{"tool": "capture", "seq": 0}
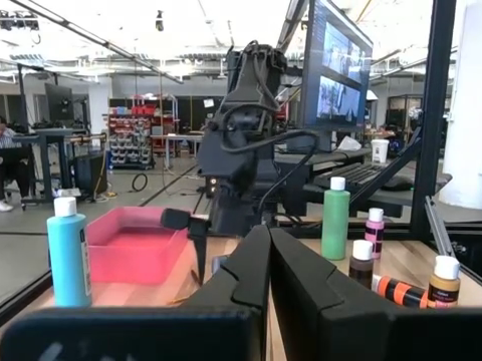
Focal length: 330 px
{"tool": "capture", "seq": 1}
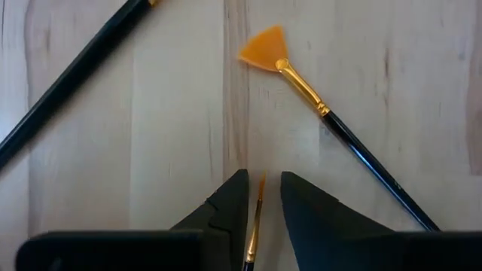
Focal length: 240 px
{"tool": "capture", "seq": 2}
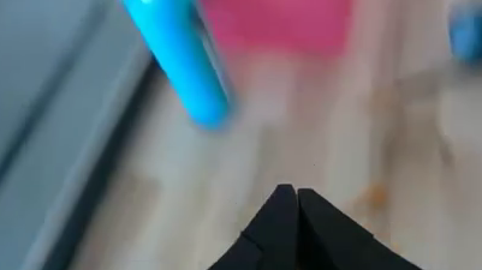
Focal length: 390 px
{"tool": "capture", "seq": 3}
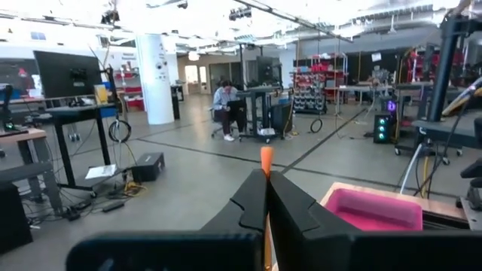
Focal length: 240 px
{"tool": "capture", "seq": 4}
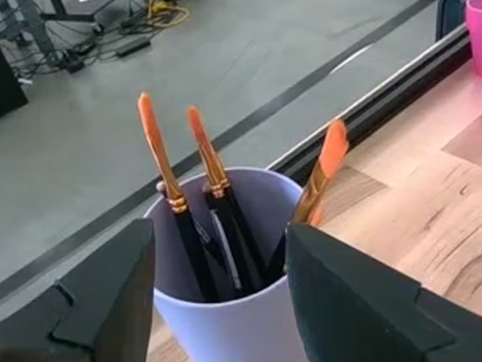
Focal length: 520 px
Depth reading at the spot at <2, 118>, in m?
2.42 m
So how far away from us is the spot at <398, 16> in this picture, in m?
2.32 m
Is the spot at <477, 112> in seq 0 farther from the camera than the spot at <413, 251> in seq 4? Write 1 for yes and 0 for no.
1
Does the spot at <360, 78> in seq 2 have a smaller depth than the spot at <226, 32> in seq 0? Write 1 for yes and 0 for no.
1
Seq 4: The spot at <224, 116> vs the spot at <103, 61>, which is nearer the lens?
The spot at <224, 116>
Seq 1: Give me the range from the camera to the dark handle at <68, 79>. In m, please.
0.11 m
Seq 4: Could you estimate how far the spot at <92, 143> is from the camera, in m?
2.08 m
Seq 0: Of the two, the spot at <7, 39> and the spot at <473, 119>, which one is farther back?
The spot at <7, 39>
